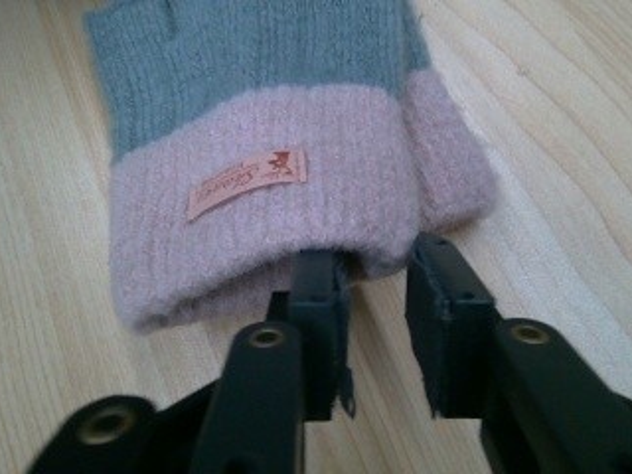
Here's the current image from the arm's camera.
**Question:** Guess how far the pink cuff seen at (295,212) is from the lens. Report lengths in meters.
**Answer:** 0.096 meters

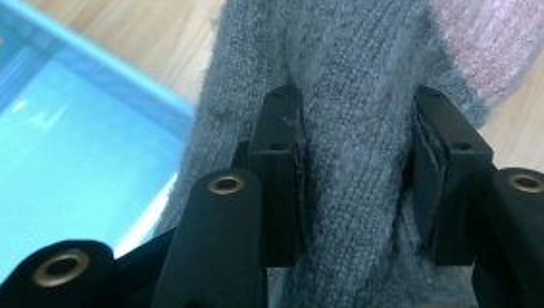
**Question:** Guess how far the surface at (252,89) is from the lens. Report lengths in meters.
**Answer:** 0.117 meters

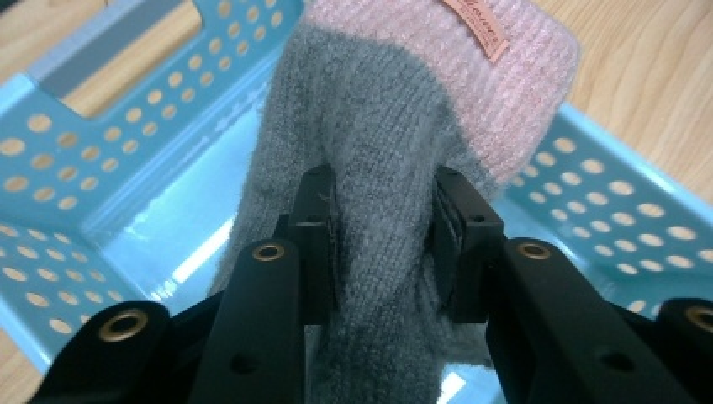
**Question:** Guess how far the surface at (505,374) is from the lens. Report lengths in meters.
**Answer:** 0.073 meters

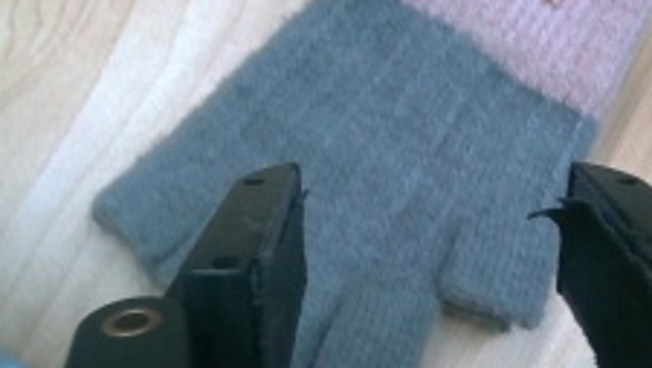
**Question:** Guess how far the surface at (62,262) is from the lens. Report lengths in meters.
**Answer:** 0.179 meters

